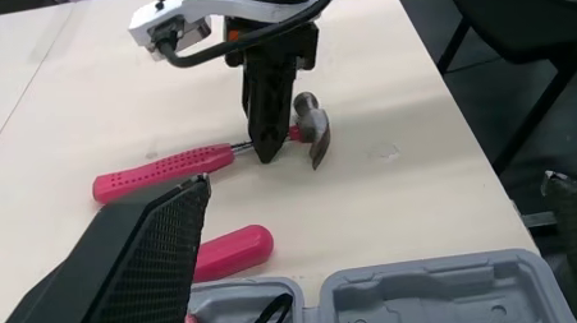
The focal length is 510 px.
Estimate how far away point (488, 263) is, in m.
0.26
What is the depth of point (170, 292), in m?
0.08
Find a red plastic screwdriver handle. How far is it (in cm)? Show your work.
Pixel: (205, 160)
Opposite edges: (92, 192), (232, 151)
Apparent span = √((232 - 92)² + (192 - 151)²) = 146 px
True span ≈ 10.1 cm
Distance = focal length · true span / apparent span = 510 · 10.1 / 146 = 35.3 cm
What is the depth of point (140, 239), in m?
0.07
